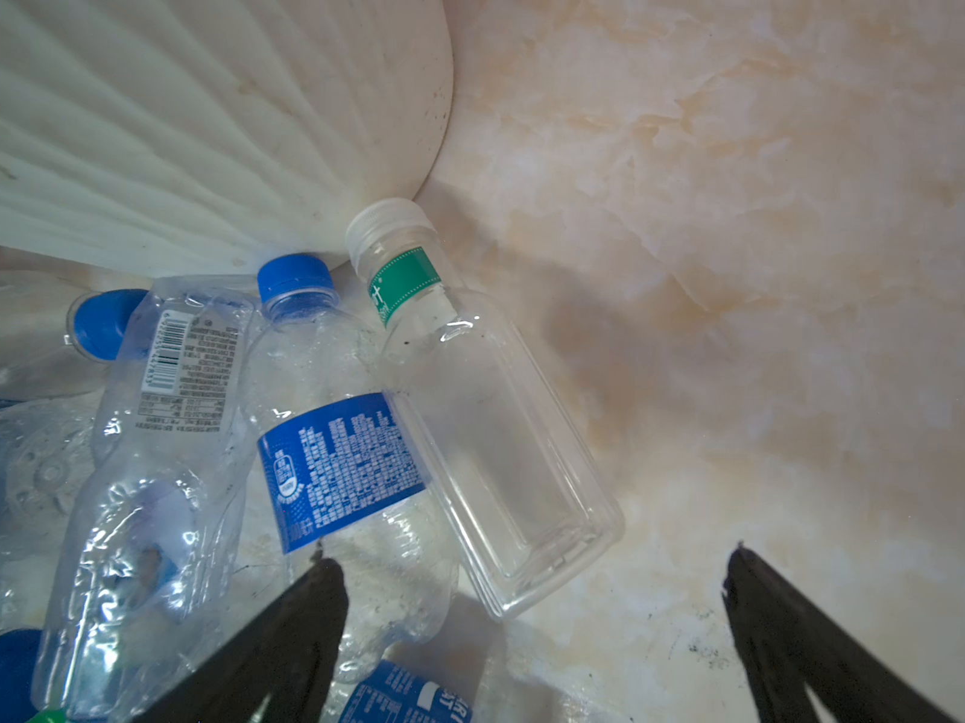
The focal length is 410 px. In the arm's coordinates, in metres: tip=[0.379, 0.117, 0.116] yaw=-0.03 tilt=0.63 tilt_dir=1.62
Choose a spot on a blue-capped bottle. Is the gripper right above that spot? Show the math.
Blue-capped bottle: at (356, 510)
Going straight down, the gripper lands at: (541, 491)
Error right in the picture ≈ -0.064 m
Error up in the picture ≈ 0.003 m
Picture right, in the arm's axes = (cos(yaw), sin(yaw)) = (cos(-0.03), sin(-0.03)) = (1.000, -0.030)
Picture up, in the arm's axes = (-sin(yaw), cos(yaw)) = (0.030, 1.000)
Move = error right · picture right + error up · picture up = -0.064 · (1.000, -0.030) + 0.003 · (0.030, 1.000) = (-0.064, 0.005) m
Goal = tip + move = (0.379, 0.117) + (-0.064, 0.005) = (0.315, 0.122) m
Length of the move = √((-0.064)² + 0.005²) = 0.064 m
Lined up (within 0.02 m)? 0.064 ≥ 0.02, so no
